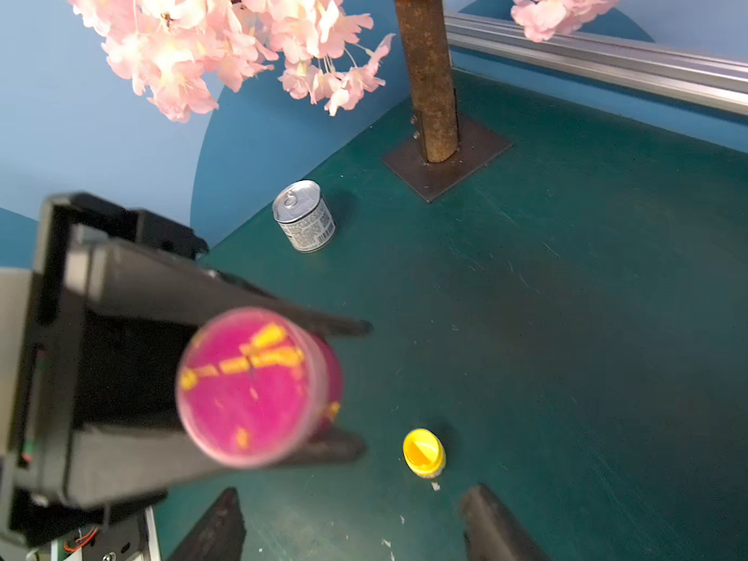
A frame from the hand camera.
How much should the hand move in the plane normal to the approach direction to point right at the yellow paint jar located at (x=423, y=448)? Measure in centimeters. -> Right 6.4 cm / down 15.5 cm.
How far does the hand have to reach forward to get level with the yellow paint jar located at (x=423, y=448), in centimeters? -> 16.7 cm.
